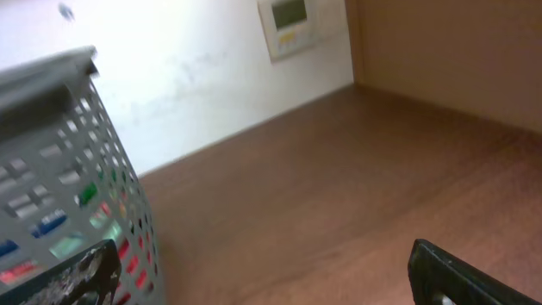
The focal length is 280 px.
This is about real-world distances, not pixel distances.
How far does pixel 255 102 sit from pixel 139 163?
301 mm

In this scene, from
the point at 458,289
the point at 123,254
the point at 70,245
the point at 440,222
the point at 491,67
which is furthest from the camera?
the point at 491,67

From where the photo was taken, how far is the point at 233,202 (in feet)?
1.549

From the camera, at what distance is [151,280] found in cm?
30.3

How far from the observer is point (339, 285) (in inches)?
12.20

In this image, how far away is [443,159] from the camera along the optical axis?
0.438m

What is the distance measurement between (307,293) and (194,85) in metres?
0.465

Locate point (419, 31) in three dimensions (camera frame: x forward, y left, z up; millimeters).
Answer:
(543, -288, 236)

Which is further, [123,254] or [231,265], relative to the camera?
[231,265]

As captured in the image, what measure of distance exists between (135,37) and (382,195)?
51.3cm

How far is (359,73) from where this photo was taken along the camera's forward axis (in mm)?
744

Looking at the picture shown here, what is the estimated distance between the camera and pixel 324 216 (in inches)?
15.67

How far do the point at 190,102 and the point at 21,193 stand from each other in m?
0.453

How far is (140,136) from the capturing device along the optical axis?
59.4cm

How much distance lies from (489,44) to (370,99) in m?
0.254

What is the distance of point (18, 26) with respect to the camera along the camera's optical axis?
17.40 inches

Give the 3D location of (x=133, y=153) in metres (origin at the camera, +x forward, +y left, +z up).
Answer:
(0.601, 0.300, -0.003)

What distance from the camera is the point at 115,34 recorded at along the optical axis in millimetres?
503

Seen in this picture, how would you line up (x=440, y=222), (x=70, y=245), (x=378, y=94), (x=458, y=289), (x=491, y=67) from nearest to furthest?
(x=458, y=289)
(x=70, y=245)
(x=440, y=222)
(x=491, y=67)
(x=378, y=94)

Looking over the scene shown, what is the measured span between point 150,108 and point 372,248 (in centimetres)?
49.2

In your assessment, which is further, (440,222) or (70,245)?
(440,222)

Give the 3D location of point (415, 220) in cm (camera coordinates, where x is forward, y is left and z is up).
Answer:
(35.7, -18.4, -8.7)

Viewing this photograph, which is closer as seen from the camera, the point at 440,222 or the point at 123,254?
the point at 123,254
